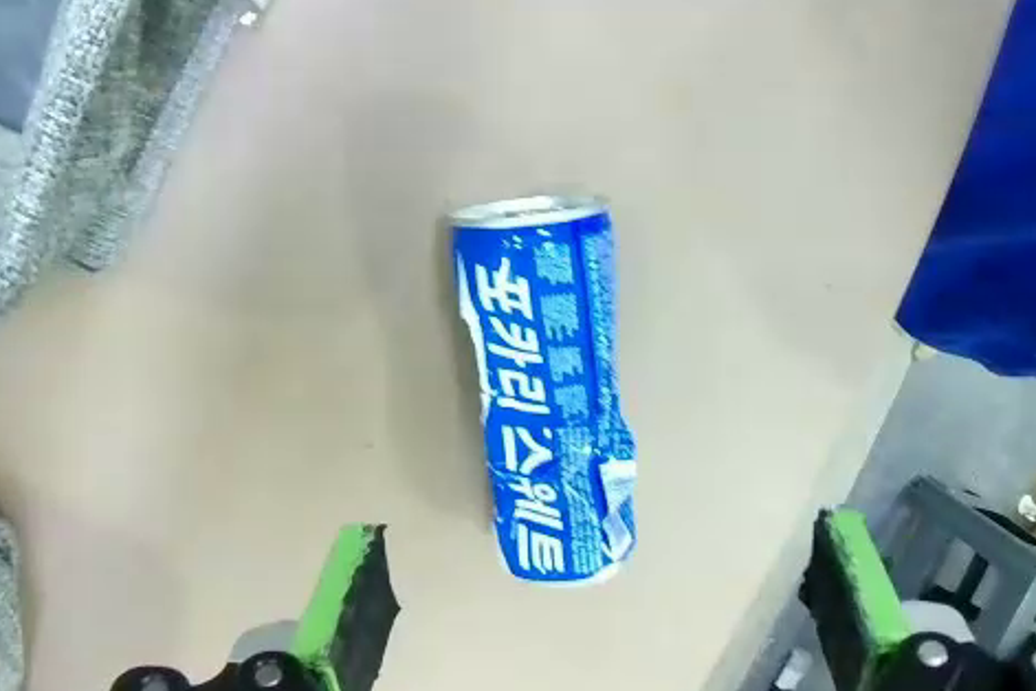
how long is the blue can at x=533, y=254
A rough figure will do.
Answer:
That's around 13 cm.
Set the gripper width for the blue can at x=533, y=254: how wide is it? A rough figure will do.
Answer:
About 4 cm, judging by the image.
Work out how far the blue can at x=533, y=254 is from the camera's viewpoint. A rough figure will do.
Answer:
Depth: 23 cm.
